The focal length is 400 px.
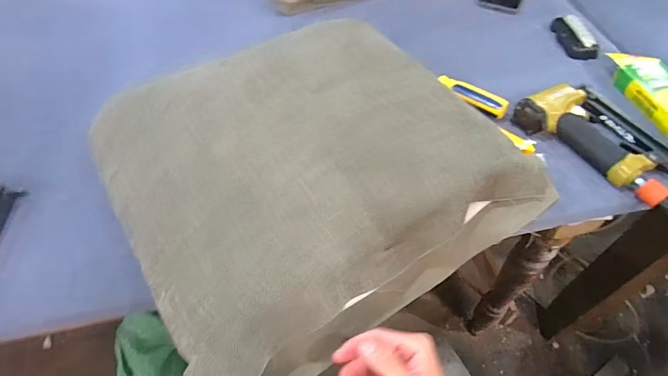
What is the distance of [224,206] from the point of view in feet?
1.406

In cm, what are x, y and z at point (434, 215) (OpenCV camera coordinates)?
(11.4, 3.2, 44.0)

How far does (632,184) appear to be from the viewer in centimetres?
49.4

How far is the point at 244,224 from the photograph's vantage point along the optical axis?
41.4cm

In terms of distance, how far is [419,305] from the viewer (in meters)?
1.256

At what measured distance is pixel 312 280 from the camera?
0.373 metres

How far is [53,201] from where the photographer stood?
1.760ft

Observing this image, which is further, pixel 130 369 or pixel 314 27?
pixel 314 27

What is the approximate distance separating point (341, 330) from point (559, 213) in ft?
1.025

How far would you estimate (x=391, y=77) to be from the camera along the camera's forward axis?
1.809 ft

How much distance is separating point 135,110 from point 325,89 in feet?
0.803

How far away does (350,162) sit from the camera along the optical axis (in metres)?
0.466

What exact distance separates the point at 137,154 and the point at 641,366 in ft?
4.587

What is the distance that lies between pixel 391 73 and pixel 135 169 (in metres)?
0.348

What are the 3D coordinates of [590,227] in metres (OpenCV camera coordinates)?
(0.423, 0.066, 0.622)

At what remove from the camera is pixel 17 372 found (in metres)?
1.333

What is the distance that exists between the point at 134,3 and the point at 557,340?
140.5 cm

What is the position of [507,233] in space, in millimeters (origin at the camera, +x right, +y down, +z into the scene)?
(217, 57, 478)

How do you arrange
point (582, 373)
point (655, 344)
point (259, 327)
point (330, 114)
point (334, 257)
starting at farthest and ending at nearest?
point (655, 344), point (582, 373), point (330, 114), point (334, 257), point (259, 327)

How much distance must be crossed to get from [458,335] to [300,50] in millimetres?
988

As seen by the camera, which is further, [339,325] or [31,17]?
[31,17]

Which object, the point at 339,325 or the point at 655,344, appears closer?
the point at 339,325

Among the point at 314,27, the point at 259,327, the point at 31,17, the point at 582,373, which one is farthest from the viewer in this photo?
the point at 582,373
